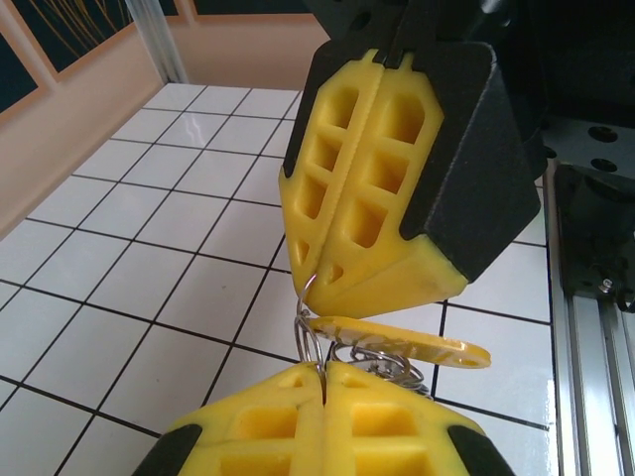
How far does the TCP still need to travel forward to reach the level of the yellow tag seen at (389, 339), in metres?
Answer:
0.008 metres from the fingertips.
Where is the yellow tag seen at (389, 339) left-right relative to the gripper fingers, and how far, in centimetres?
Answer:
Roughly 1.7 centimetres to the right.
